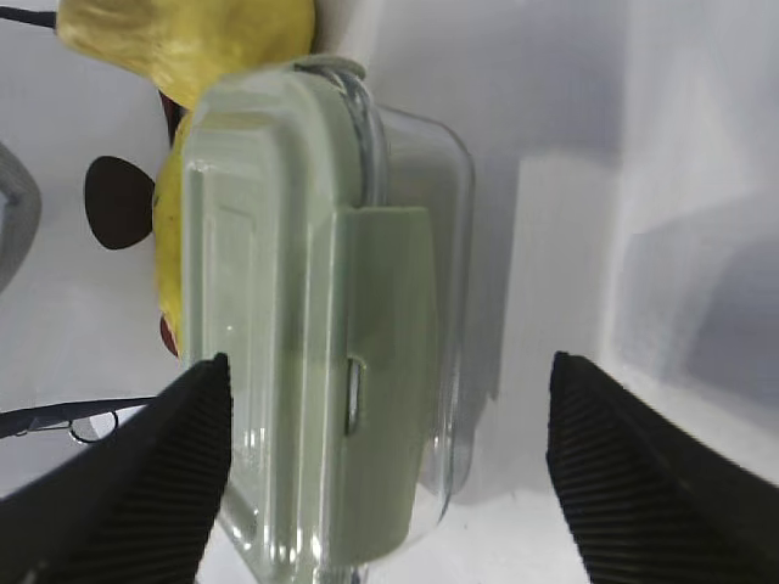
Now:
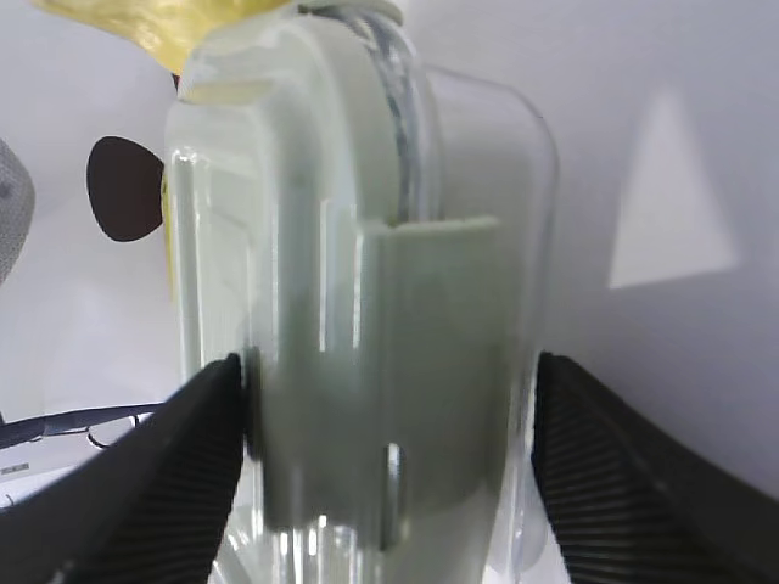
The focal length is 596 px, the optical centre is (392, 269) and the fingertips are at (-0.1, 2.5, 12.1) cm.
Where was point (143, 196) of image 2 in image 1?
[133, 209]
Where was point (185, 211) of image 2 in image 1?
[196, 210]
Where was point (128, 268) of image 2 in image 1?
[118, 273]
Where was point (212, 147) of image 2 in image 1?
[224, 160]
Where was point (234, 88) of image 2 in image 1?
[244, 117]
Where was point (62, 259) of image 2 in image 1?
[60, 264]
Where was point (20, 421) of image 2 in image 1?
[8, 412]
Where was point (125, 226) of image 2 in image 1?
[117, 236]
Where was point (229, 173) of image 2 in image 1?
[238, 178]
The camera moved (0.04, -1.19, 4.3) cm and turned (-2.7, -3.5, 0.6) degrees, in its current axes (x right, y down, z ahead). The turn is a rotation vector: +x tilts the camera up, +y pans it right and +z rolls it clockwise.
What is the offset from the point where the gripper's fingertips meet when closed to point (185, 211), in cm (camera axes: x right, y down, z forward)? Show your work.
In image 1: (196, 210)
Lens distortion: small
Corrected for the turn = (196, 210) rotated by (2.7, 3.5, -0.6) degrees = (234, 185)
Shift in x = 234 - 185 = 49 px
Pixels from centre = 234 - 392 = -158 px
Depth = (focal length * move right - pixels from centre * move ahead) / shift = (596 * 0.04 - (-158) * 4.3) / 49 = (23.84 - (-679.4)) / 49 = 703.24 / 49 = 14.4 cm
Right of the camera = (x - centre x) * depth / focal length = (185 - 392) * 14.4 / 596 = -5.0 cm
Down from the camera = (y - centre y) * depth / focal length = (211 - 269) * 14.4 / 596 = -1.4 cm
From the fingertips = (right, down, depth) - fingertips = (-5.0, -1.4, 14.4) - (-0.1, 2.5, 12.1) = (-4.9, -3.9, 2.3) cm
Between the fingers? no
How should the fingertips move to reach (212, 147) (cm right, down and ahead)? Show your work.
In image 1: (224, 160)
Lens distortion: small
Corrected for the turn = (224, 160) rotated by (2.7, 3.5, -0.6) degrees = (260, 134)
Shift in x = 260 - 212 = 48 px
Pixels from centre = 260 - 392 = -132 px
Depth = (focal length * move right - pixels from centre * move ahead) / shift = (596 * 0.04 - (-132) * 4.3) / 48 = (23.84 - (-567.6)) / 48 = 591.44 / 48 = 12.3 cm
Right of the camera = (x - centre x) * depth / focal length = (212 - 392) * 12.3 / 596 = -3.7 cm
Down from the camera = (y - centre y) * depth / focal length = (147 - 269) * 12.3 / 596 = -2.5 cm
From the fingertips = (right, down, depth) - fingertips = (-3.7, -2.5, 12.3) - (-0.1, 2.5, 12.1) = (-3.6, -5.0, 0.2) cm
Between the fingers? no
